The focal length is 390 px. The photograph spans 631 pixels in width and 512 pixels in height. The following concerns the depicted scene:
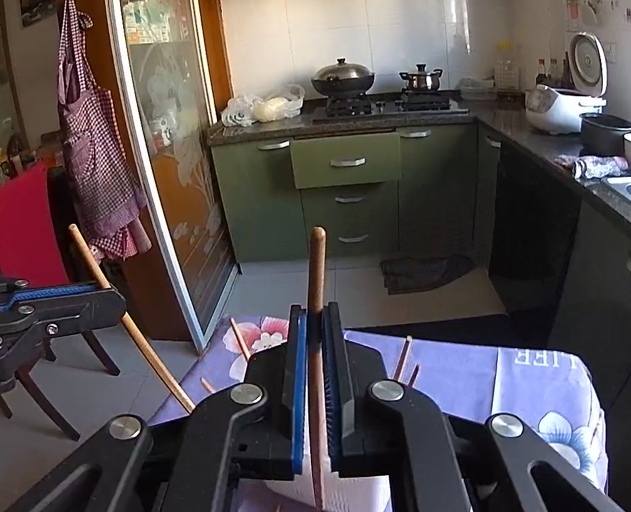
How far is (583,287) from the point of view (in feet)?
2.870

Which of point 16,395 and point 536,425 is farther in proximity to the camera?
point 16,395

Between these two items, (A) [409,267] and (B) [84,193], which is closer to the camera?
(B) [84,193]

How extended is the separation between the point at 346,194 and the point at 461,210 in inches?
23.16

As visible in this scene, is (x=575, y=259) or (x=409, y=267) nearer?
(x=575, y=259)

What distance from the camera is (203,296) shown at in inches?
65.90

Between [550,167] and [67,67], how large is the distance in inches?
63.44

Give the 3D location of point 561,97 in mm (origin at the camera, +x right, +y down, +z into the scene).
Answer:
(907, -556, 1111)

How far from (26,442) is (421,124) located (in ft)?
7.431

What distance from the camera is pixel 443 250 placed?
1.966 metres

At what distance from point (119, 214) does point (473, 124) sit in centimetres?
154.4

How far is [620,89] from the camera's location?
1.098 metres

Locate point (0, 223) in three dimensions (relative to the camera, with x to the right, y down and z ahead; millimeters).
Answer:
(-948, -76, 873)

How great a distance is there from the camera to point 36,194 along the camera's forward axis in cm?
102.6

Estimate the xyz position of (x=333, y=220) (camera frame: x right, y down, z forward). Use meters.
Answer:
(0.090, -0.174, 1.916)

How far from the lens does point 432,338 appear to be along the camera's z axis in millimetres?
1562

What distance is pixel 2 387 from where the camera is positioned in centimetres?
9.1

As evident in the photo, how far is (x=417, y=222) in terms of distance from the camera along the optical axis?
1.882m

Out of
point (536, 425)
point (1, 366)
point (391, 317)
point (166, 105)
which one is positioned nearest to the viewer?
point (1, 366)

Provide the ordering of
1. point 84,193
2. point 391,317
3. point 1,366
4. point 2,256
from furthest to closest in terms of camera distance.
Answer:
1. point 391,317
2. point 84,193
3. point 2,256
4. point 1,366

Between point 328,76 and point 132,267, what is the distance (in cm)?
125.1

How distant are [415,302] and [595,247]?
104.8 cm

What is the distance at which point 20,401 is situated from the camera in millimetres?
1355
